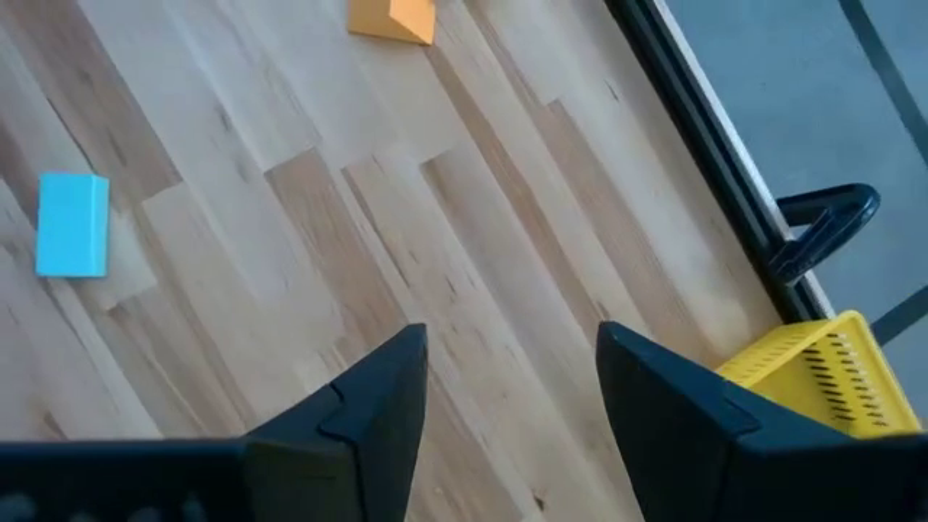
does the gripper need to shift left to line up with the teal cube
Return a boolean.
True
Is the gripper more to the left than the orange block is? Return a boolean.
False
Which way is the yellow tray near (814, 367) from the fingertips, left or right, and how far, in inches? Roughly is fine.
Around 10 inches to the right.
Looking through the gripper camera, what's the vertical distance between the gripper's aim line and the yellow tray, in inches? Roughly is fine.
That's 6 inches down, gripper frame.
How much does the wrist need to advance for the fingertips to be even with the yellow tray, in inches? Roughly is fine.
8 inches from the fingertips.
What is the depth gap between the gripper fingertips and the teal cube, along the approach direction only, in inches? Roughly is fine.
7 inches forward.
